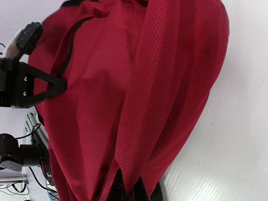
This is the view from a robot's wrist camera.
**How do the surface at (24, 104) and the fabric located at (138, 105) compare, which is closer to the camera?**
the fabric located at (138, 105)

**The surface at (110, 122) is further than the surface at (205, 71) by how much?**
roughly 0.026 m

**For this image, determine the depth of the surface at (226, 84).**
roughly 0.125 m

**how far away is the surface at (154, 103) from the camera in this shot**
roughly 0.076 m

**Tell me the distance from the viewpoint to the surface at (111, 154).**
roughly 0.119 m

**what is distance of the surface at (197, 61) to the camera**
roughly 0.101 m

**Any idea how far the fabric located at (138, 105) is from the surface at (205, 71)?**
roughly 0.064 m

